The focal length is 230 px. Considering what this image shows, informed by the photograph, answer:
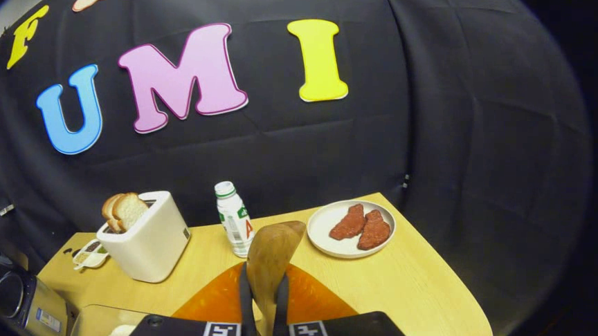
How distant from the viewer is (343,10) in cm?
57.5

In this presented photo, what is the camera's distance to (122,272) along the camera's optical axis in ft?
1.211

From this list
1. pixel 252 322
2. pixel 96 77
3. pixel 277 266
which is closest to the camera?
pixel 252 322

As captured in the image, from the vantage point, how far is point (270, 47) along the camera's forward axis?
0.562 metres

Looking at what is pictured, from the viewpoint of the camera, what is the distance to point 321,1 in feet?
1.792

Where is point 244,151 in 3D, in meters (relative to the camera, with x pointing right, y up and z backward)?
(-0.160, 0.057, -0.641)

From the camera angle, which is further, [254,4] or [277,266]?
[254,4]

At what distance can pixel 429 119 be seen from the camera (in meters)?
0.696

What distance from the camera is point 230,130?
24.02 inches

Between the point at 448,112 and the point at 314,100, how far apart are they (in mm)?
492

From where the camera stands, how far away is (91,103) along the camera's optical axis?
1.434ft

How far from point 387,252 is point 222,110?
585 millimetres

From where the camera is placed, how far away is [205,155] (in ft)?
2.017

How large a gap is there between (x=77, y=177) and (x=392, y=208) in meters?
1.016

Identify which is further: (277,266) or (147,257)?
(147,257)

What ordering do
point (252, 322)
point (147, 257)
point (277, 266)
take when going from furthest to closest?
point (147, 257) → point (277, 266) → point (252, 322)

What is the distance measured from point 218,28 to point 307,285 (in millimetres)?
711

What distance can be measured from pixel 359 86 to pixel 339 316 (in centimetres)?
72.9

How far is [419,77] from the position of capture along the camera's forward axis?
26.28 inches

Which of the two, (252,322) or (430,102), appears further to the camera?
(430,102)

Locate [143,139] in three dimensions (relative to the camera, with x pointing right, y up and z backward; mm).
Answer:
(-462, 99, -542)

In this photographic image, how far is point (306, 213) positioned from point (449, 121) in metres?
0.614

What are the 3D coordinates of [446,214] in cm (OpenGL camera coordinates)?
(58.1, -20.1, -70.1)
